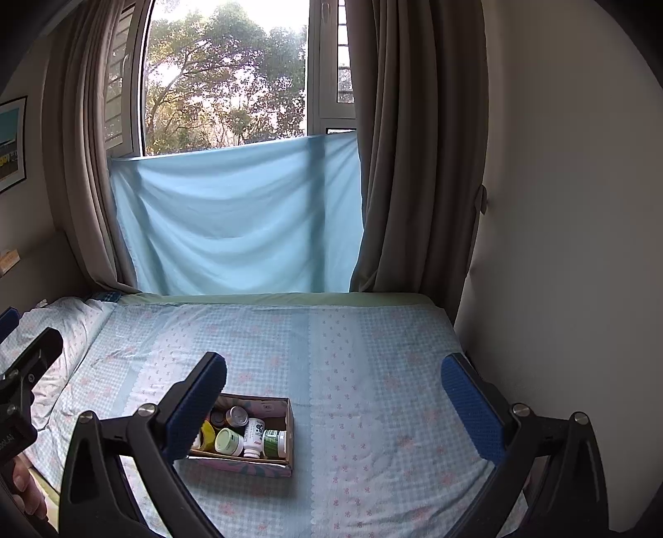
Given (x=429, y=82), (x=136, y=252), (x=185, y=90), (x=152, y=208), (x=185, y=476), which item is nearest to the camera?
(x=185, y=476)

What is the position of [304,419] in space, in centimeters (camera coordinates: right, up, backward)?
(-7.2, -36.0, -60.2)

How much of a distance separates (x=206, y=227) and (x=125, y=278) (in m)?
0.61

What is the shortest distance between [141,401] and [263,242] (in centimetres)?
86.3

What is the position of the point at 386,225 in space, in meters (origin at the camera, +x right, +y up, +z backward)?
(0.201, 0.211, -0.900)

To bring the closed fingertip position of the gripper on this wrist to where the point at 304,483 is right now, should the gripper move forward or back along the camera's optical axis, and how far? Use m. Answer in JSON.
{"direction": "forward", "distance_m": 0.319}

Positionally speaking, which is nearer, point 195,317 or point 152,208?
point 195,317

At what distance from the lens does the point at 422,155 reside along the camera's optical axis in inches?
30.33

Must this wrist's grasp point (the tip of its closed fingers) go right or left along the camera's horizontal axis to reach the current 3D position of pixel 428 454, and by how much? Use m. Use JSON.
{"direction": "right", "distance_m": 0.240}

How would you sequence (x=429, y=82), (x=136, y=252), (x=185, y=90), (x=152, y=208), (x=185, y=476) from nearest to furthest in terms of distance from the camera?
(x=185, y=476) < (x=429, y=82) < (x=185, y=90) < (x=152, y=208) < (x=136, y=252)

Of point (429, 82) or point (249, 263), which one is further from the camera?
point (249, 263)

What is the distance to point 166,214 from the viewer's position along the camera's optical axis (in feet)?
3.41

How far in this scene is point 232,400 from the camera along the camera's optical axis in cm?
55.5

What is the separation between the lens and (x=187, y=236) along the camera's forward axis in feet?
3.65

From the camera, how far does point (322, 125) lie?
906 mm

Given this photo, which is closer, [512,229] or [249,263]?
[512,229]

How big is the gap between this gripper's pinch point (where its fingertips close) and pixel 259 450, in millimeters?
541

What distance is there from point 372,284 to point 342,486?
796mm

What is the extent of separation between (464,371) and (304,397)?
0.64 m

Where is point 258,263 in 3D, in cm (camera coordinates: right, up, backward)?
(-35.9, 9.8, -121.4)

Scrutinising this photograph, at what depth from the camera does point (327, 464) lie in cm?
49.4

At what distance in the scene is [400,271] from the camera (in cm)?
102.9

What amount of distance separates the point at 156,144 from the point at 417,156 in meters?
1.19

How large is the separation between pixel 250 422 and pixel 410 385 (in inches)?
17.87

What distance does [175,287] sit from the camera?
4.156ft

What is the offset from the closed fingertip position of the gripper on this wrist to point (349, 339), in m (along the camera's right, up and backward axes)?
(0.060, -0.153, -0.709)

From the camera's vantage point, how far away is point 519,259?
2.174ft
